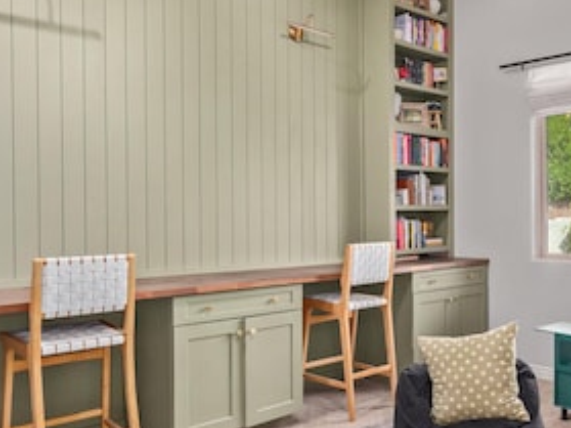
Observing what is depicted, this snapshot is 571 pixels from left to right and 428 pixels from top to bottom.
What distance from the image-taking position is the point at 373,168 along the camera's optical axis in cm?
442

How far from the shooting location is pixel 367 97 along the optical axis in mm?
4483

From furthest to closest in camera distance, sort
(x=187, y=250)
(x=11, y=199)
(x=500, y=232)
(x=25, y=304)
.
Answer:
(x=500, y=232), (x=187, y=250), (x=11, y=199), (x=25, y=304)

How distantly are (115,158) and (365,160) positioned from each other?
1.77m

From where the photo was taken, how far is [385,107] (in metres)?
4.34

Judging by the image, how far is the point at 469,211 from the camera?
4.66m

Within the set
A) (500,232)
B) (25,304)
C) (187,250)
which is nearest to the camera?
(25,304)

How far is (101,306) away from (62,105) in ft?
3.73

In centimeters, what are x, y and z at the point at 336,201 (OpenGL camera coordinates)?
(36, 8, -441)

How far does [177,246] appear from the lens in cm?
365

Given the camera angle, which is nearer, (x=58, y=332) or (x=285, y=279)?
(x=58, y=332)

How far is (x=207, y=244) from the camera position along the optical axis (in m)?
3.78

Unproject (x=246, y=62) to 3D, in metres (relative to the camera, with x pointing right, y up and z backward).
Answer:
(-0.22, 0.91, -3.95)

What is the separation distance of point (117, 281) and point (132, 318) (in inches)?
8.2

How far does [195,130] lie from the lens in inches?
147

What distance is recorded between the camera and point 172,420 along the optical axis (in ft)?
10.0

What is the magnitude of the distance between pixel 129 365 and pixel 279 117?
1895mm

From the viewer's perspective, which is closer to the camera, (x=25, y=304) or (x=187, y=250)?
(x=25, y=304)

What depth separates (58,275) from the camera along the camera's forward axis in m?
2.54

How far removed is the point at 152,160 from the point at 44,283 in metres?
1.20

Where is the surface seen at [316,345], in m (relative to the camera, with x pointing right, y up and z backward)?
(0.22, -0.87, -4.28)

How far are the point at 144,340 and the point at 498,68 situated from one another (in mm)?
2994

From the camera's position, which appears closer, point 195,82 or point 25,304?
point 25,304
